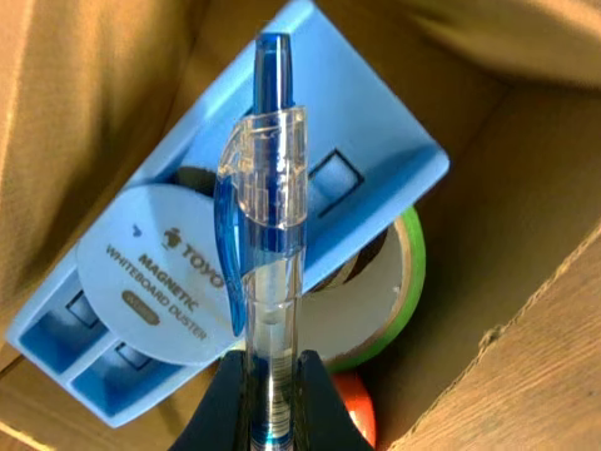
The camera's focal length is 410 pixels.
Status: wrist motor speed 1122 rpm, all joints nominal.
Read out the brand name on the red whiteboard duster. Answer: The whiteboard duster isn't red but pale blue or white, and its brand name reads TOYO.
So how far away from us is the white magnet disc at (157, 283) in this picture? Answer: 0.106 m
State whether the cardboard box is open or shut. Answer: open
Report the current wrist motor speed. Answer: The wrist motor speed is 1122 rpm.
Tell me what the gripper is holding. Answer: a clear and blue pen
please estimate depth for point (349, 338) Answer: 0.142 m
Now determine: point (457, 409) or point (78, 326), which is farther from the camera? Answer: point (457, 409)
